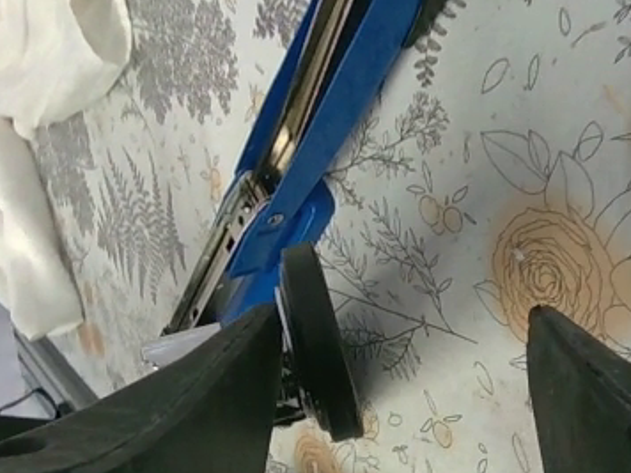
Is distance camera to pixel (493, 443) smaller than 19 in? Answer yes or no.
Yes
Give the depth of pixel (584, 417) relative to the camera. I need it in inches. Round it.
The distance from the camera to pixel (584, 417) is 4 in.
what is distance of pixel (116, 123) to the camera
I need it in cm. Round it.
The distance between the lens and pixel (116, 123) is 44 cm.
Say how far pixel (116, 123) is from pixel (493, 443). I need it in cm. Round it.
Measured point to point, pixel (116, 123) and pixel (493, 443) are 32 cm apart.
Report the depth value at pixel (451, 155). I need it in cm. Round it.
The z-distance from the camera to pixel (451, 155) is 20 cm.
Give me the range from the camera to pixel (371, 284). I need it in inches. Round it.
Measured from the camera, pixel (371, 284) is 10 in away.
